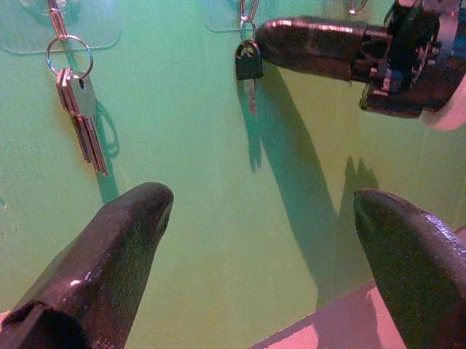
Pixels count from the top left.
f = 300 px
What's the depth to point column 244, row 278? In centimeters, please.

Roughly 24.3 cm

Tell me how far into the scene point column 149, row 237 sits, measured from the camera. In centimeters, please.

Roughly 8.3 cm

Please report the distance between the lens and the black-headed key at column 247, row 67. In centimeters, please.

Roughly 17.3 cm

